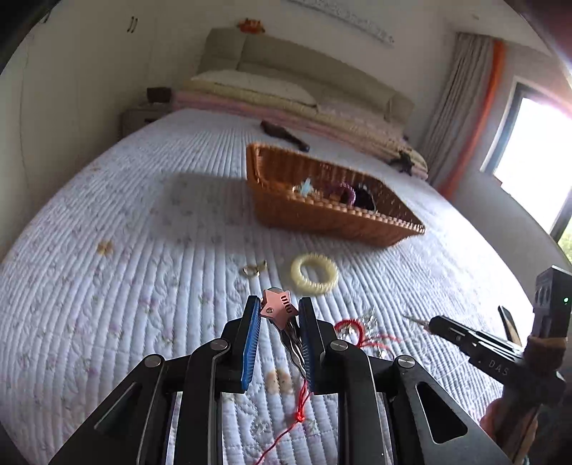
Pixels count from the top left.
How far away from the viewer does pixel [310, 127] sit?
1067 millimeters
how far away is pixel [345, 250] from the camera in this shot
295 millimeters
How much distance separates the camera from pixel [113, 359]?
107 millimeters
